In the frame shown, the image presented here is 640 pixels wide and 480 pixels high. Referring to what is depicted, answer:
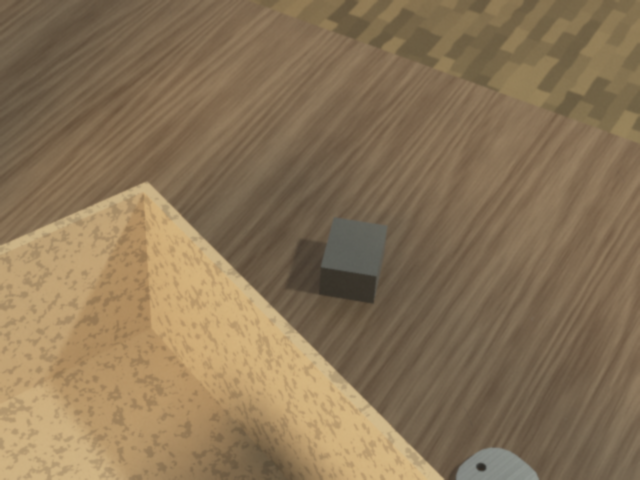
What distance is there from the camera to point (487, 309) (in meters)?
0.544

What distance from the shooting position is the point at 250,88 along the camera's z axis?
645mm

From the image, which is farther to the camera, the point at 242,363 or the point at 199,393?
the point at 199,393

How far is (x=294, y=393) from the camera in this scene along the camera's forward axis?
440mm

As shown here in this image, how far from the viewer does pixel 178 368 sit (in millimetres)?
509

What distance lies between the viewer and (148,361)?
1.677ft

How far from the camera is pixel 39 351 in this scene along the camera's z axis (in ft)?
1.606

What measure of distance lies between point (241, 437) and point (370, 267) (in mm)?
93

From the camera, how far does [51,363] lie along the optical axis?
0.498 metres

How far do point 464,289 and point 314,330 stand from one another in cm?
6.8

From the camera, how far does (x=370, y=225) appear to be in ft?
1.817

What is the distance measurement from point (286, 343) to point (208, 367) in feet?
0.234

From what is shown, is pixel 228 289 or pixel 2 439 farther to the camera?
pixel 2 439

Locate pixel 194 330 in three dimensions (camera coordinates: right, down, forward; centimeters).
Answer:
(-4.6, 3.3, 48.8)

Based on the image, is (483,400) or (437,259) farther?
(437,259)

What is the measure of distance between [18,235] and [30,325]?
94 millimetres

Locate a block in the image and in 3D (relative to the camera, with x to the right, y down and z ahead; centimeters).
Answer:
(353, 260), at (1.4, 0.8, 53.8)

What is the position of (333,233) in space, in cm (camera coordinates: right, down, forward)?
(0.6, -0.3, 54.9)
